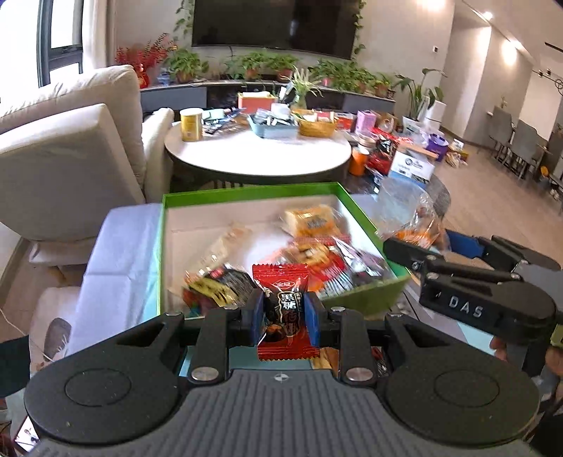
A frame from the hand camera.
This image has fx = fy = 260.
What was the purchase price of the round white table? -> The photo cannot show that.
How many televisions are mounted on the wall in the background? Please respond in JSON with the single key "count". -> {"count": 1}
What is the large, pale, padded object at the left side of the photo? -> It is an upholstered seat, such as an armchair or sofa.
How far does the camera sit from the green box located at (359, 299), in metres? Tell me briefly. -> I'd say 0.264 meters.
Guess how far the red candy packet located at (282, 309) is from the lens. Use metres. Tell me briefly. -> Estimated at 0.141 meters.
